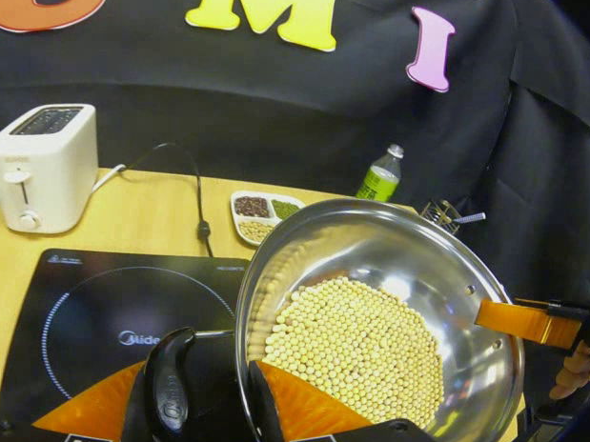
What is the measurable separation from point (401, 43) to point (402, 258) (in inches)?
26.08

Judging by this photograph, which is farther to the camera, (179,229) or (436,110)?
(436,110)

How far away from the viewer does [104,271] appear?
27.2cm

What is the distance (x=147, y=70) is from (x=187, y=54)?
8.8cm

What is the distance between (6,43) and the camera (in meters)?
0.286

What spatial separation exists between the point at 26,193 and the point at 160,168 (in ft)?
1.192

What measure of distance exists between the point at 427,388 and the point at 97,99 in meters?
0.723

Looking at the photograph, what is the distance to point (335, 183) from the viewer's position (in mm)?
814

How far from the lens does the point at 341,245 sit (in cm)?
24.7

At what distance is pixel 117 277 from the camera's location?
0.903 ft

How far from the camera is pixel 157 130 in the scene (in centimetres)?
57.9

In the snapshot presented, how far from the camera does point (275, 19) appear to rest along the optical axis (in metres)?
0.512

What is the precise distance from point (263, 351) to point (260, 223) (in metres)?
0.347

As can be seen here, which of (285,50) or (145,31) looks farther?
(285,50)

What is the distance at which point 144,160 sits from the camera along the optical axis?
60.0 centimetres

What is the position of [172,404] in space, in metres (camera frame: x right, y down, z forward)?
(-0.042, 0.081, 0.090)

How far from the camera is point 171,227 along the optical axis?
439 mm

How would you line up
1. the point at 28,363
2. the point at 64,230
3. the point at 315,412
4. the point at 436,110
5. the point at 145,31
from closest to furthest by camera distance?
the point at 315,412, the point at 28,363, the point at 64,230, the point at 145,31, the point at 436,110

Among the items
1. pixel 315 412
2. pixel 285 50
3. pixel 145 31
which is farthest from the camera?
pixel 285 50

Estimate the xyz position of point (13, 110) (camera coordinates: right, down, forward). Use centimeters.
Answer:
(-54.6, -28.3, 38.5)

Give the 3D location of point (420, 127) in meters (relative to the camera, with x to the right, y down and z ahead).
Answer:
(0.372, -0.295, 0.781)

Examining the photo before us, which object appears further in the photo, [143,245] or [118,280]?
[143,245]

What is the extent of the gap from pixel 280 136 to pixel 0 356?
0.694 meters
